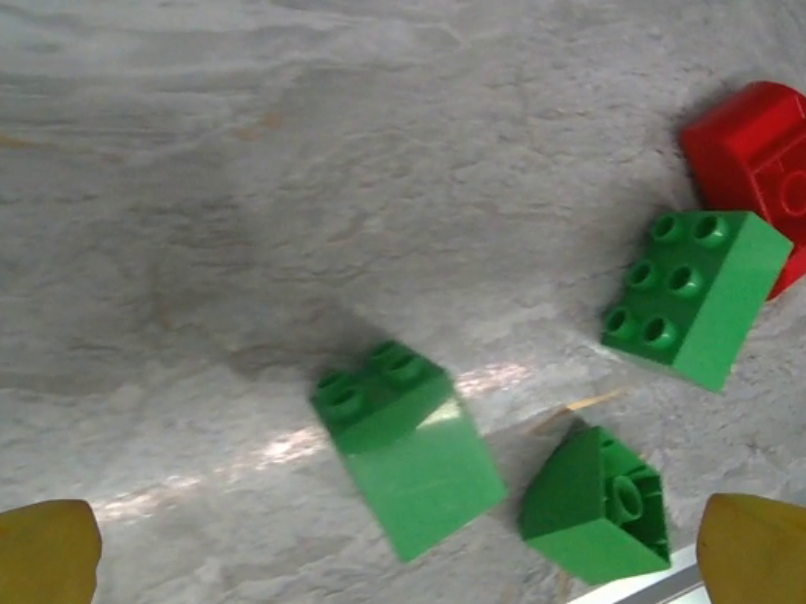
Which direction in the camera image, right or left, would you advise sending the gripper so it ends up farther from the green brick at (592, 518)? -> left
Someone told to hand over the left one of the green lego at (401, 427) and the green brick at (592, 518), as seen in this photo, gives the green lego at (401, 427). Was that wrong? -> no
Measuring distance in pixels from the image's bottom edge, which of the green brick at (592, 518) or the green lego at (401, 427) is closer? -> the green brick
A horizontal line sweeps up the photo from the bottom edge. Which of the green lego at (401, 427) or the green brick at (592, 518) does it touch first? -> the green brick
